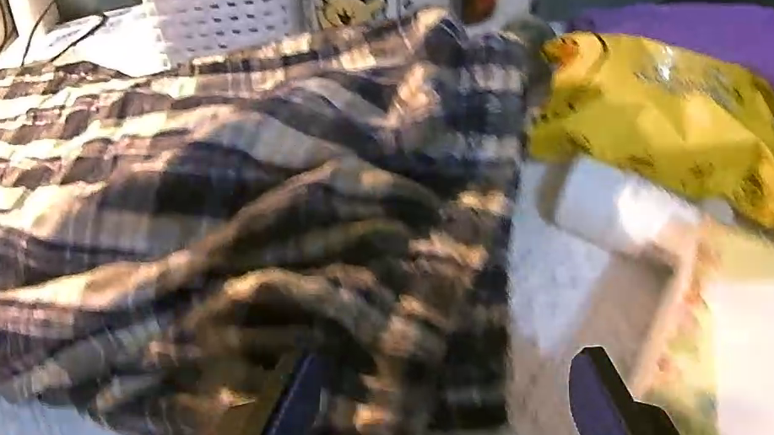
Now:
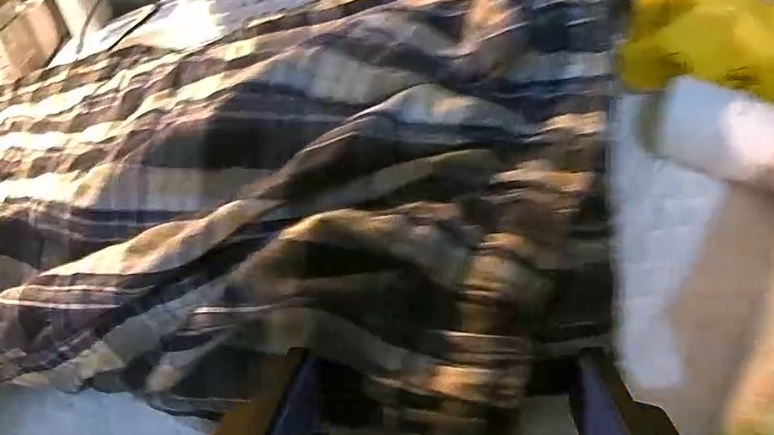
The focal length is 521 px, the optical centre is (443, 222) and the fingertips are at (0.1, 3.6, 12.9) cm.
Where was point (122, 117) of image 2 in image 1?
[67, 137]
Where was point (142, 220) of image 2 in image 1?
[94, 255]
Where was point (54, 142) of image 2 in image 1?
out of view
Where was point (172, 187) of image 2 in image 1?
[124, 228]
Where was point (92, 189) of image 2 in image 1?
[50, 221]
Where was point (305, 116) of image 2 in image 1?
[246, 174]
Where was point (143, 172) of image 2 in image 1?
[100, 212]
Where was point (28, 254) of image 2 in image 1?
out of view
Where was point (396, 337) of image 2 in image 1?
[317, 380]
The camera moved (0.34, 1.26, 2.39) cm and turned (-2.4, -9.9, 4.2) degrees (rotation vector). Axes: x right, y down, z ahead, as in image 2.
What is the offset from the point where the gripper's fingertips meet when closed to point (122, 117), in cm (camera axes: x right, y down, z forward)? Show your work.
Match in image 1: (67, 137)
Lens distortion: too large to triangulate
Estimated depth ≈ 22.6 cm
Right of the camera ≈ -16.4 cm
Down from the camera ≈ -5.4 cm
Offset = (right, down, depth) - fingertips = (-16.4, -5.4, 22.6) - (0.1, 3.6, 12.9) = (-16.5, -9.0, 9.7) cm
Between the fingers? no
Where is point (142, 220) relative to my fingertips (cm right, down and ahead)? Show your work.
Match in image 1: (94, 255)
Lens distortion: too large to triangulate
Estimated depth ≈ 13.6 cm
Right of the camera ≈ -9.0 cm
Down from the camera ≈ -0.1 cm
Offset = (right, down, depth) - fingertips = (-9.0, -0.1, 13.6) - (0.1, 3.6, 12.9) = (-9.1, -3.7, 0.7) cm
Between the fingers? no
